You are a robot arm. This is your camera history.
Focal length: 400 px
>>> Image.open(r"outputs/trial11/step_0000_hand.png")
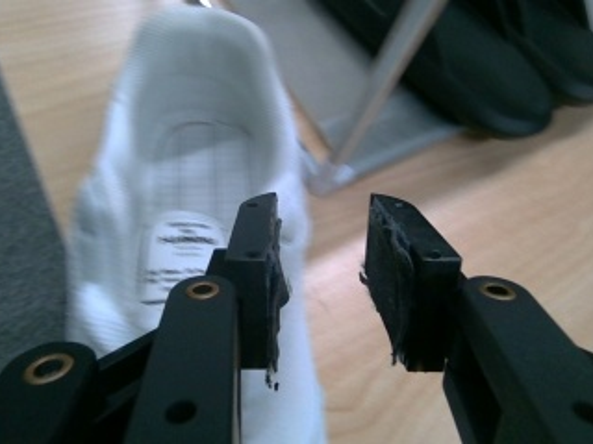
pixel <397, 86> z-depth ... 30 centimetres
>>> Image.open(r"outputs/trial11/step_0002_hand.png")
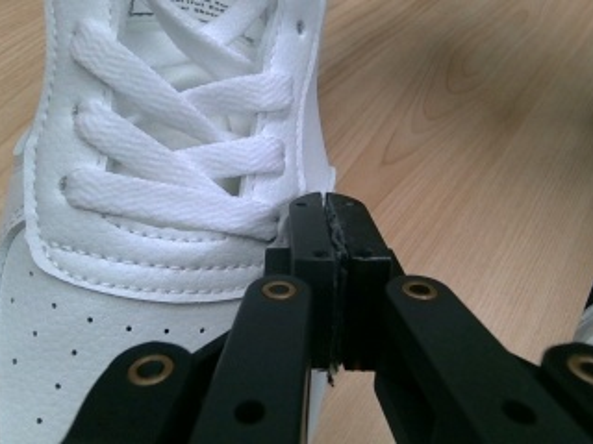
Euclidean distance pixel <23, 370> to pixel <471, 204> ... 20 centimetres
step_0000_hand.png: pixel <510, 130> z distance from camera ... 27 centimetres
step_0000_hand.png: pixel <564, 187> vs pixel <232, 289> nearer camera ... pixel <232, 289>
